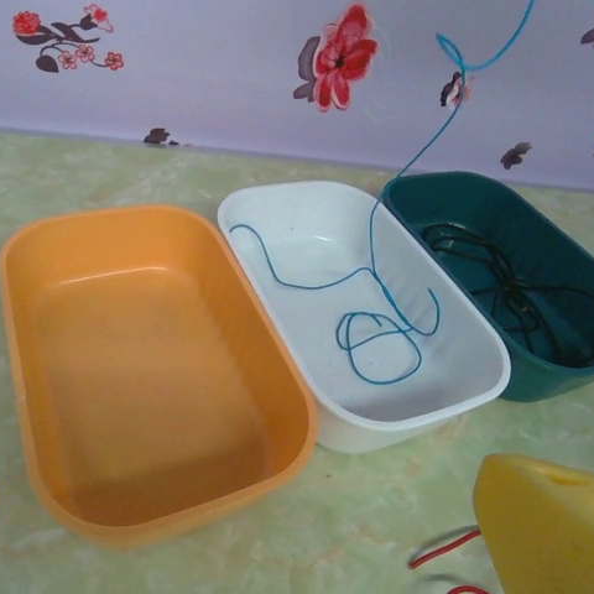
As for the orange plastic tray at (166, 401) and the white tray at (311, 223), the farther away is the white tray.
The teal tray at (583, 349) has a depth from the camera of 44 cm.
The real-world width of the orange plastic tray at (166, 401) is close to 16 cm.
From the white tray at (311, 223) to the teal tray at (583, 349) it is 28 cm.
